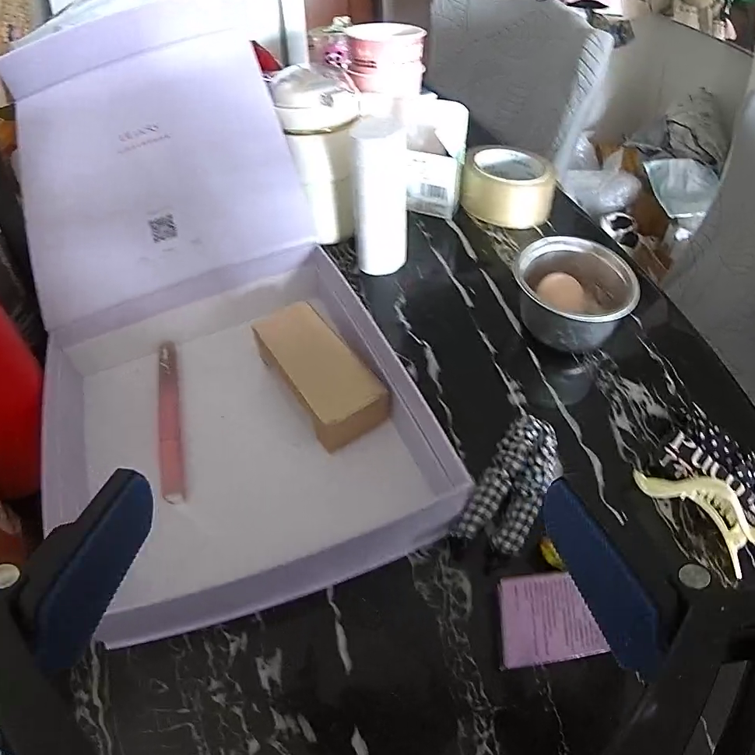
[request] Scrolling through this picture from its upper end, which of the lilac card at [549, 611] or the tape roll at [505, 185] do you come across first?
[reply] the tape roll
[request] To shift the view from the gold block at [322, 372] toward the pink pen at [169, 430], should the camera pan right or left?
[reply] left
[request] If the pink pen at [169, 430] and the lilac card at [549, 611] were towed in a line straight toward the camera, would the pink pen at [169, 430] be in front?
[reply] no
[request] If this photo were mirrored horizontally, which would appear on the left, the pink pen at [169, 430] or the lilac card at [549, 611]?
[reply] the lilac card
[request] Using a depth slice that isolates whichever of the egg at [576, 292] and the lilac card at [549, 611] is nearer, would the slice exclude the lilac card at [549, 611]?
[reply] no
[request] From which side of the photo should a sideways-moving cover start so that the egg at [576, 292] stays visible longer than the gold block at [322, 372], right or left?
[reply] left
